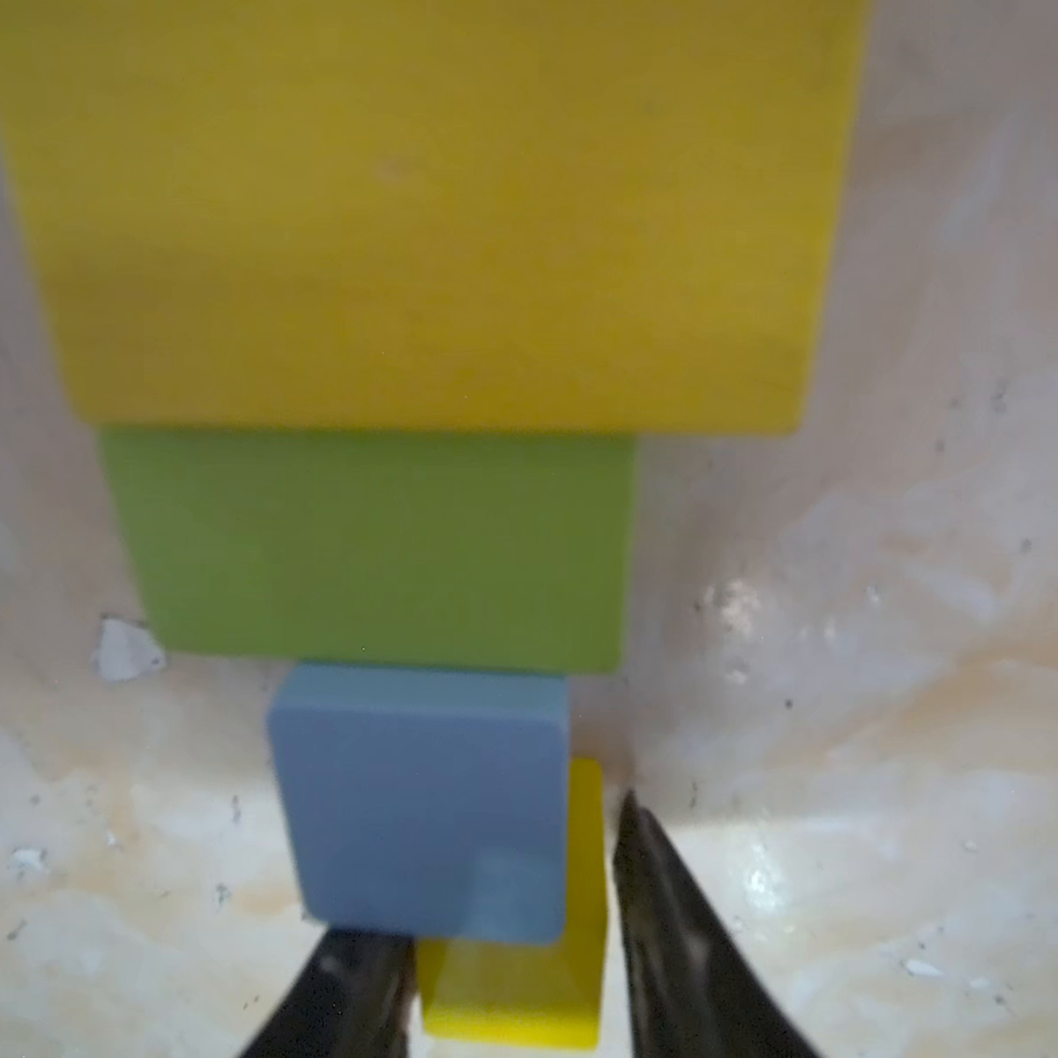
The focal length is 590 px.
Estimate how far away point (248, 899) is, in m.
0.114
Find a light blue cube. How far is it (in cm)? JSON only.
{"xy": [418, 758], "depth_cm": 6.1}
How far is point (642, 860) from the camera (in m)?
0.085
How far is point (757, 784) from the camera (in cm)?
9.6
